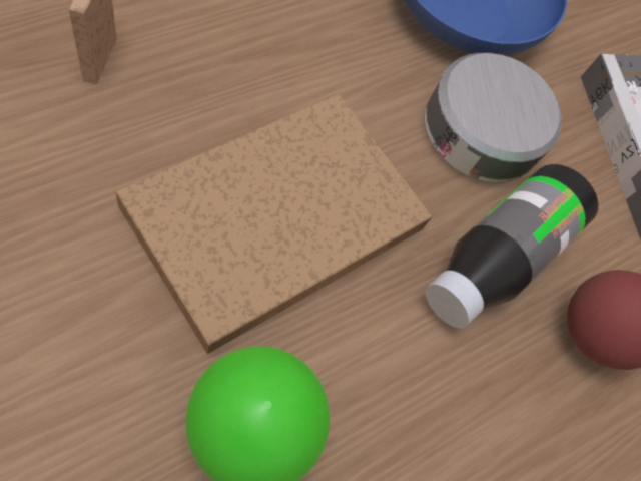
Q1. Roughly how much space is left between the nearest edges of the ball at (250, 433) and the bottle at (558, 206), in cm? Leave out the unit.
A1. 8.7

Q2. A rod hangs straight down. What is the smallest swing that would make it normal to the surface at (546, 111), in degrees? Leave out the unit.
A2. 0

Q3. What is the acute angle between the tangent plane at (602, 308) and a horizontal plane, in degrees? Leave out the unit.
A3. 52

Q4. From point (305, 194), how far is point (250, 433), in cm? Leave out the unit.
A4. 15.1

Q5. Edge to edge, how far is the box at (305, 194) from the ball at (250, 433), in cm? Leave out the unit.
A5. 1.4

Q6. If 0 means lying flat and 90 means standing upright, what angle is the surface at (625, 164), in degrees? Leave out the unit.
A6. 90

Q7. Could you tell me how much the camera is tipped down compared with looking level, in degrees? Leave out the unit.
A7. 62

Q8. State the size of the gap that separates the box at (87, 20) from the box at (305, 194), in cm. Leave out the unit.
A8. 8.1

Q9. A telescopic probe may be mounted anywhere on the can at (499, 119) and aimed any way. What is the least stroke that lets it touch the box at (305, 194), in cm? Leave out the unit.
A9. 4.2

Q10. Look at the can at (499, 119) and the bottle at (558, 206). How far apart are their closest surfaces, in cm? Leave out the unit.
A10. 0.5

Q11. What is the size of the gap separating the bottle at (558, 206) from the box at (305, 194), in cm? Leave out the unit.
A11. 2.1

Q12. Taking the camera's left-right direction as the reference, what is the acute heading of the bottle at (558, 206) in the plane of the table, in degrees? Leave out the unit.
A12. 43

